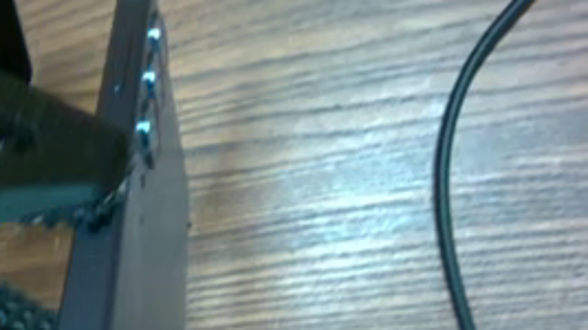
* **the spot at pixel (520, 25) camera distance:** 11 inches
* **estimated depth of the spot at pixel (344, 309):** 11 inches
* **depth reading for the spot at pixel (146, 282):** 5 inches
